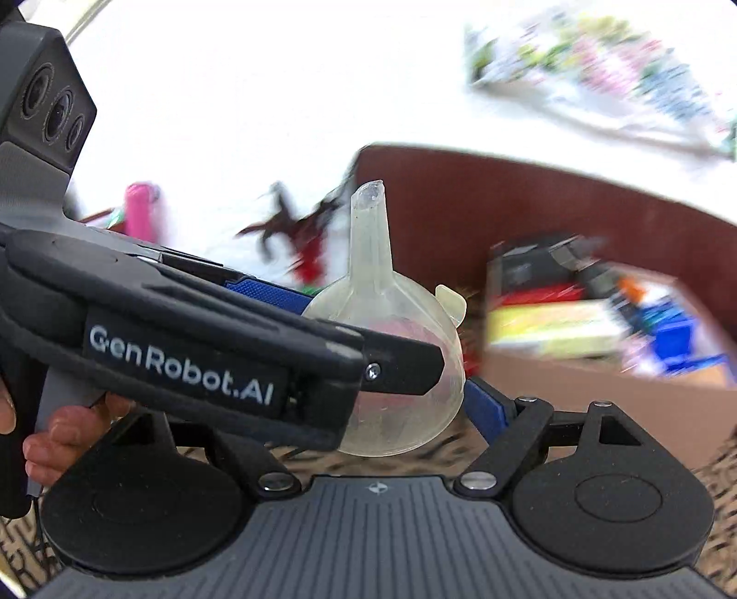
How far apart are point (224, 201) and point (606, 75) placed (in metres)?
0.68

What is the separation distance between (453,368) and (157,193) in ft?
2.63

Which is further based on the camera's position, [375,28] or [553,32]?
[375,28]

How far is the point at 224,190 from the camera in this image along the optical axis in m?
0.59

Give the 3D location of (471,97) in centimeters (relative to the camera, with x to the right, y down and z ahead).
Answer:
(13.3, -28.5, 41.7)

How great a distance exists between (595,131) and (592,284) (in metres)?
0.25

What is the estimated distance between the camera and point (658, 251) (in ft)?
1.25

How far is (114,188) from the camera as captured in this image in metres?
0.70

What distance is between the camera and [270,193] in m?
0.57

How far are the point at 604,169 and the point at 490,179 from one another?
17.9cm

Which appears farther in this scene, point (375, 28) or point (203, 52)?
point (203, 52)

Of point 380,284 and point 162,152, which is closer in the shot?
point 380,284

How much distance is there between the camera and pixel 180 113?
555 millimetres

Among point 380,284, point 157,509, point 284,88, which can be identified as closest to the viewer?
point 157,509

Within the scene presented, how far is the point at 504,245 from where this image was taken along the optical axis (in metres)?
0.44

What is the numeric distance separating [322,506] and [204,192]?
0.70 meters

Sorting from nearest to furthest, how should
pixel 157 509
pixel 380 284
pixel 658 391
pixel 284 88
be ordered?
pixel 157 509 → pixel 380 284 → pixel 658 391 → pixel 284 88

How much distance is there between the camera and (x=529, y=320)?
11.18 inches

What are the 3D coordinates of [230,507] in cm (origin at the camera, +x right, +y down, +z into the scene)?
(-2.5, 3.6, 4.7)

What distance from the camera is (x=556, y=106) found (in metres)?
0.38

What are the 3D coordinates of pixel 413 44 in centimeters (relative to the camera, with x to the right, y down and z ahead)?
(5.2, -37.3, 40.4)

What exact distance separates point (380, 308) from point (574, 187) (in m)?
0.43

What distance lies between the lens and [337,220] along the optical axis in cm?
54.7
